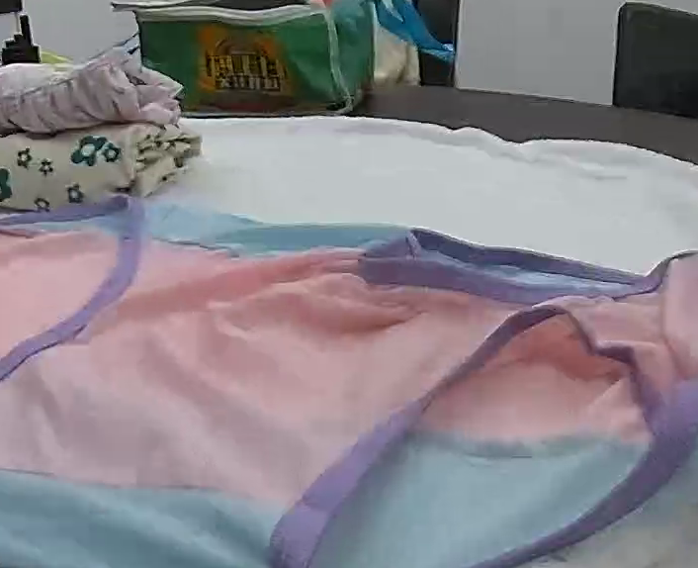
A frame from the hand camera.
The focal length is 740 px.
Compute the depth of the green bag @ (x=265, y=46) in camera coordinates. In millimeters, please.
842
Point (x=235, y=551) and point (x=527, y=462): which one is nearer to the camera?
point (x=235, y=551)
Does point (x=495, y=50) lie beyond 1000 mm of the camera?
yes
please estimate depth for point (x=153, y=337)
In millimeters, please.
274
